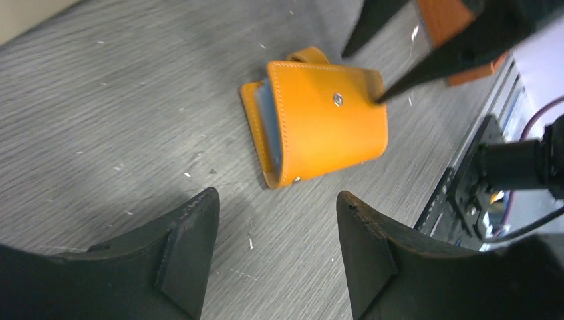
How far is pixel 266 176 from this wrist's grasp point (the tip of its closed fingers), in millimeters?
38

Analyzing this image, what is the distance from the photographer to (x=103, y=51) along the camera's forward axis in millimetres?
142

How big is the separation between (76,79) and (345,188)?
18.7 cm

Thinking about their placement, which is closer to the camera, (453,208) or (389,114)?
(389,114)

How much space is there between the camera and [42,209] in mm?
121

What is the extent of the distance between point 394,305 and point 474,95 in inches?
17.44

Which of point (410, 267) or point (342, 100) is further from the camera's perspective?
point (342, 100)

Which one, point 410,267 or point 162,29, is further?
point 162,29

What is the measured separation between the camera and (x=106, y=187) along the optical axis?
136 millimetres

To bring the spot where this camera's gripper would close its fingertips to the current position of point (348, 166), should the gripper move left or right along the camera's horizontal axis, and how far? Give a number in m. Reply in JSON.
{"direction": "right", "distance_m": 0.053}

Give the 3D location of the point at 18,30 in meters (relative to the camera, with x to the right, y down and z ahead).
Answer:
(-0.112, -0.056, 0.121)

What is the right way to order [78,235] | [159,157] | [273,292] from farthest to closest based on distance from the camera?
1. [273,292]
2. [159,157]
3. [78,235]

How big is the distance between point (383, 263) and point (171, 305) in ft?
0.207

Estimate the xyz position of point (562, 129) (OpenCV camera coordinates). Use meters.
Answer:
(0.297, -0.034, 0.301)

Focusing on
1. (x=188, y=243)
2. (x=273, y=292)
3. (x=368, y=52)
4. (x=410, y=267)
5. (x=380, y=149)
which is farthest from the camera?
(x=368, y=52)

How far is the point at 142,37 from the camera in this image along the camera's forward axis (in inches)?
6.05

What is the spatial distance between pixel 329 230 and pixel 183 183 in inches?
4.49

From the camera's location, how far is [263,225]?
7.22 inches

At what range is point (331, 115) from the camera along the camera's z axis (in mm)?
193

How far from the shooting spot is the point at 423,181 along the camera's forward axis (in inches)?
11.90

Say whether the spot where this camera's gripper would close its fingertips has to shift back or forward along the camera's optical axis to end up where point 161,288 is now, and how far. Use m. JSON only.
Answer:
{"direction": "back", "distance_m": 0.072}

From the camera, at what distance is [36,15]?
4.96 inches

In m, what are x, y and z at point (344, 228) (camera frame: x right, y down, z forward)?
(0.028, 0.030, 0.128)

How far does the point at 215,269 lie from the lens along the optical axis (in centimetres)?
16.2

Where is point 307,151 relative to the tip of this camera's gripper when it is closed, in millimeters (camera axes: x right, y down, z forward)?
(19, -24, 32)

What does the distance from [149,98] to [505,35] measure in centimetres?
16.8
